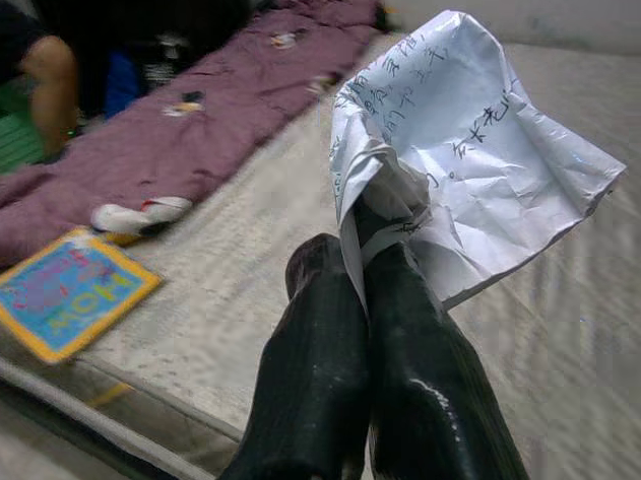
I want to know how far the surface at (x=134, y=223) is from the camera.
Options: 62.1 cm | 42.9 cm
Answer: 62.1 cm
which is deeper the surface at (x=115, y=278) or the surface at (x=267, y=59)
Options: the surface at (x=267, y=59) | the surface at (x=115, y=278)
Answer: the surface at (x=267, y=59)
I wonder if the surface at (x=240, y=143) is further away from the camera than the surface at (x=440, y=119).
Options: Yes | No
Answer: Yes
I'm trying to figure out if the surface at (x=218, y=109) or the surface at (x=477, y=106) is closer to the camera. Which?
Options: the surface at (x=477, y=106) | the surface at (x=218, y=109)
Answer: the surface at (x=477, y=106)
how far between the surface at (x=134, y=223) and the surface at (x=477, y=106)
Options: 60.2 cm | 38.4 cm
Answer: 60.2 cm
